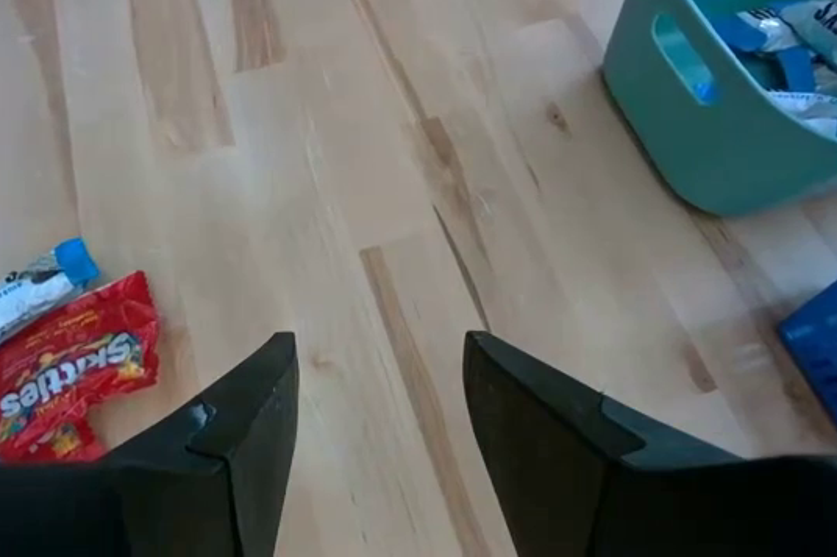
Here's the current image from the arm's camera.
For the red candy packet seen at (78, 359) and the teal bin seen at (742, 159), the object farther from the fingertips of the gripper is the teal bin.
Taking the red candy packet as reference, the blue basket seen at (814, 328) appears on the right side in the photo.
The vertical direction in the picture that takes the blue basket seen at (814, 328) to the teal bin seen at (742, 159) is up.
